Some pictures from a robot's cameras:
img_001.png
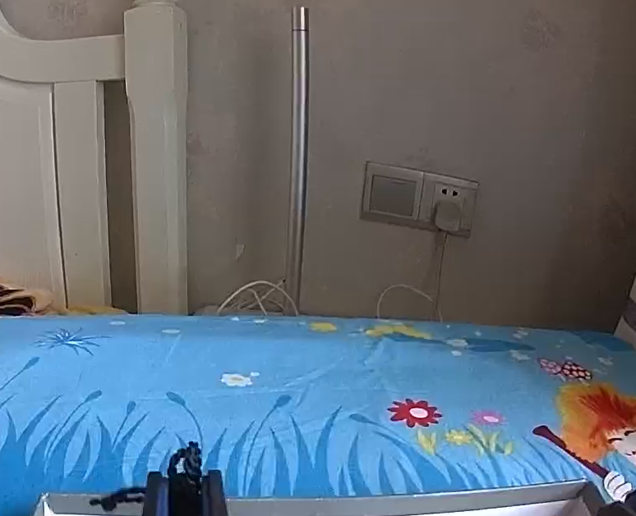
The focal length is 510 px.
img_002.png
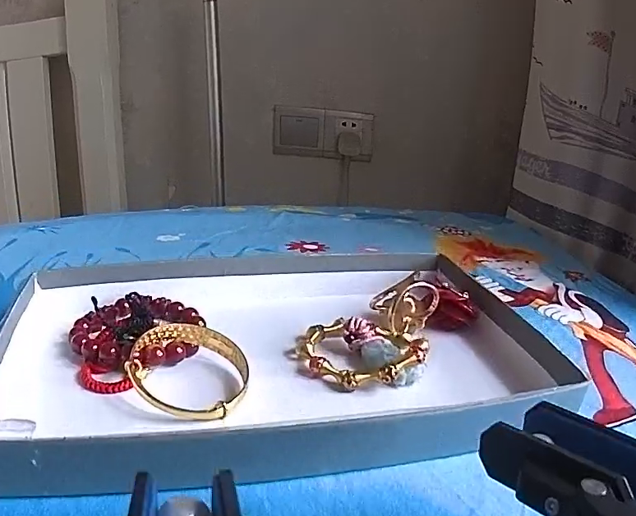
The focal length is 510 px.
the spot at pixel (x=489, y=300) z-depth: 32.5cm
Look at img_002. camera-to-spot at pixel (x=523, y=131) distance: 71.3cm
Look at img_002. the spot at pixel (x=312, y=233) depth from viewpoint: 50.8cm
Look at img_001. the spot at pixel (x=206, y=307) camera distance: 81.8cm
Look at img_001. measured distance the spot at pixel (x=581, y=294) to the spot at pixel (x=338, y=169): 46.7cm
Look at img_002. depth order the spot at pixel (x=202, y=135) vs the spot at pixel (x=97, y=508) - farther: The spot at pixel (x=202, y=135)
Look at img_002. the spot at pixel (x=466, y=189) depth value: 95.7cm
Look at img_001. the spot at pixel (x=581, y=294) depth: 80.4cm
